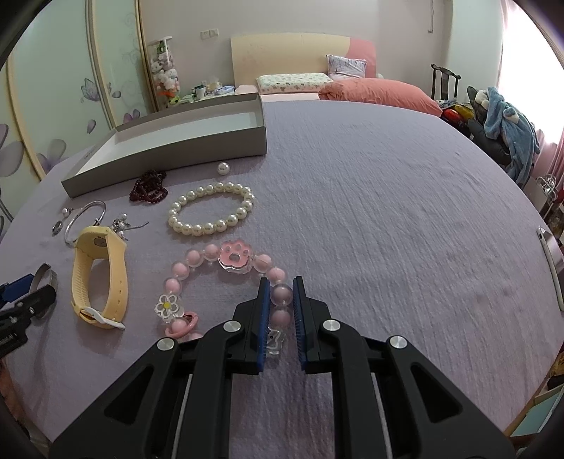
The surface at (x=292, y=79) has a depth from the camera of 154 centimetres.
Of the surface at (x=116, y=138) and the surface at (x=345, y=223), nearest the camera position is the surface at (x=345, y=223).
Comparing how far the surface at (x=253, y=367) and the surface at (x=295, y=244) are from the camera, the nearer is the surface at (x=253, y=367).
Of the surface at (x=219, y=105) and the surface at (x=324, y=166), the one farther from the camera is the surface at (x=219, y=105).
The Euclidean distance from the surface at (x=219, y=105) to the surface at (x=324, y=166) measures 27 centimetres.
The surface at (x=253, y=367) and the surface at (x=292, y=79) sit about 198 centimetres from each other.
